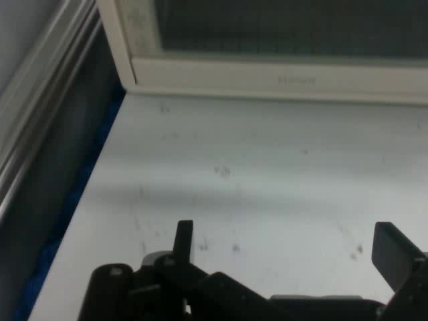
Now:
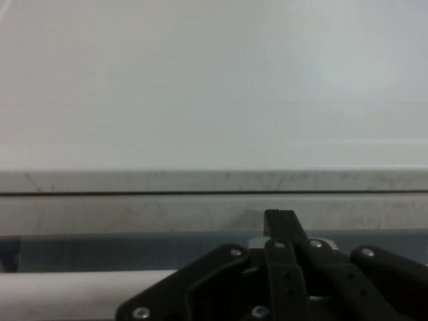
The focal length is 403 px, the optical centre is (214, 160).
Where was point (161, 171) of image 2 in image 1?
out of view
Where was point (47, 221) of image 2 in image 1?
out of view
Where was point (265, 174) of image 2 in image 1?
out of view
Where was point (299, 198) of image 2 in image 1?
out of view
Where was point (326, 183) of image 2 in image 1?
out of view
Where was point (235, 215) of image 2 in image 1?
out of view
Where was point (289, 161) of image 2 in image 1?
out of view
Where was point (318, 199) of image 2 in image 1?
out of view
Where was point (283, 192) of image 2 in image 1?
out of view
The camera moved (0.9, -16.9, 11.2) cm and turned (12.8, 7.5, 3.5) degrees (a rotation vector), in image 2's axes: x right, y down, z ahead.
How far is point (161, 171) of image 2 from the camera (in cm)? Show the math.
Same point in image 1: out of view, so can't triangulate
Depth by eye ≈ 18.9 cm
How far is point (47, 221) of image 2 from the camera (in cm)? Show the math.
Same point in image 1: out of view, so can't triangulate
Depth by eye ≈ 20.3 cm
